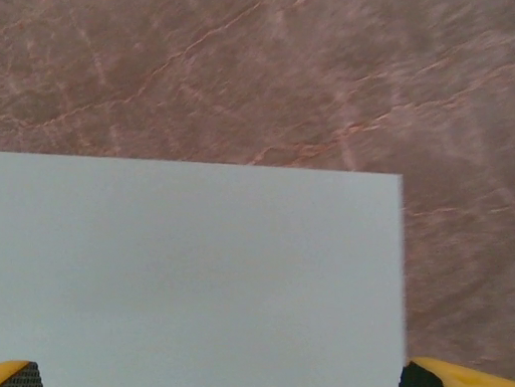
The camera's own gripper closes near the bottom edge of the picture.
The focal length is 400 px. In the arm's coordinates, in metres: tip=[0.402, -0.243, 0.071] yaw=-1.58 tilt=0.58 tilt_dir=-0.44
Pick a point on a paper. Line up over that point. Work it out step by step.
Paper: pixel (206, 313)
Where the gripper would land: (175, 336)
Offset right in the image: about 0.012 m
Offset up in the image: about 0.008 m
Image right, in the arm's axes = (cos(yaw), sin(yaw)) = (cos(-1.58), sin(-1.58)) = (-0.009, -1.000)
Image up, in the arm's axes = (-sin(yaw), cos(yaw)) = (1.000, -0.009)
Move = offset right * image right + offset up * image up = 0.012 * (-0.009, -1.000) + 0.008 * (1.000, -0.009) = (0.008, -0.012) m
New position = tip + move = (0.402, -0.243) + (0.008, -0.012) = (0.410, -0.255) m
Distance to move = sqrt(0.008^2 + (-0.012)^2) = 0.014 m
Lined up already (within 0.02 m)? 0.014 < 0.02, so yes
